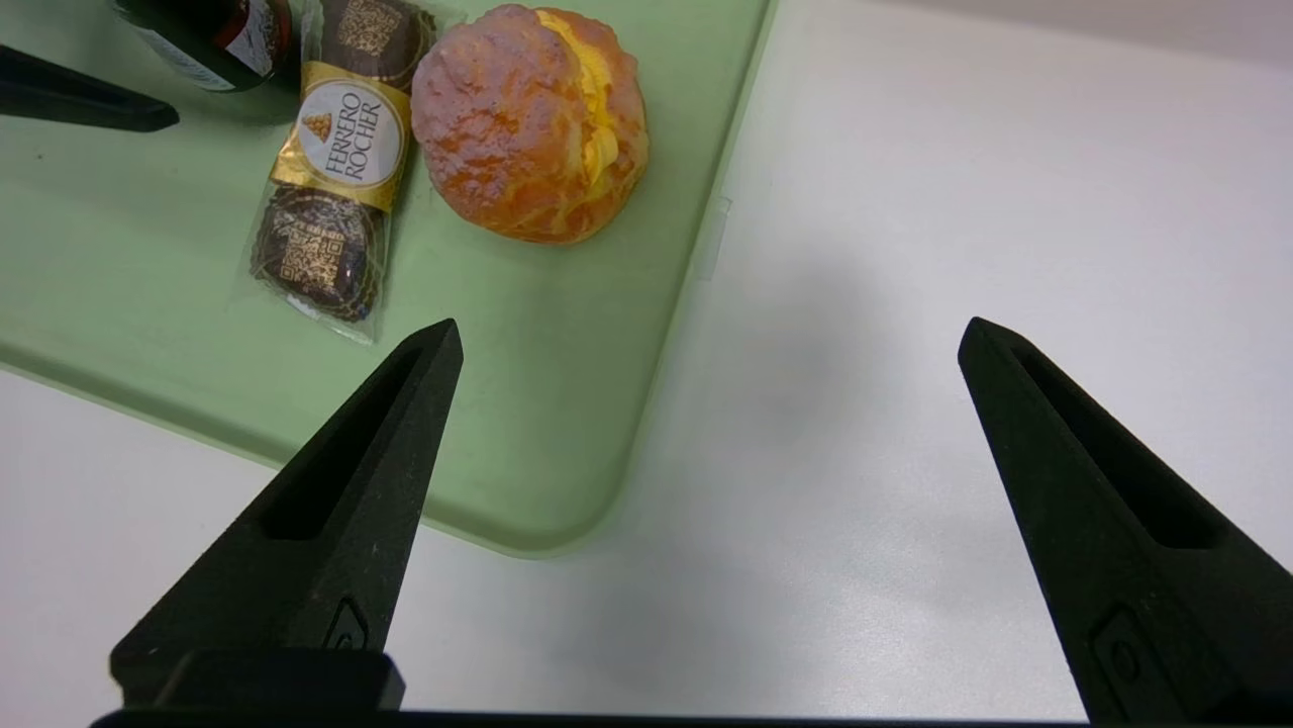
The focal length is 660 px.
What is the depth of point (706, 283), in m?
0.23
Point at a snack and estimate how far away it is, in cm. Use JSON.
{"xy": [339, 172], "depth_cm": 22.1}
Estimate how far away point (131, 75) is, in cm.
27.7
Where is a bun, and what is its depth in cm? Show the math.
Location: (529, 122)
Edges: (412, 124), (645, 124)
Span in pixels = 645 − 412 = 233 px
True span ≈ 7.3 cm
Depth = focal length × true span ÷ span in pixels = 660 × 7.3 ÷ 233 = 20.7 cm
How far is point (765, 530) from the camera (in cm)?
22.1
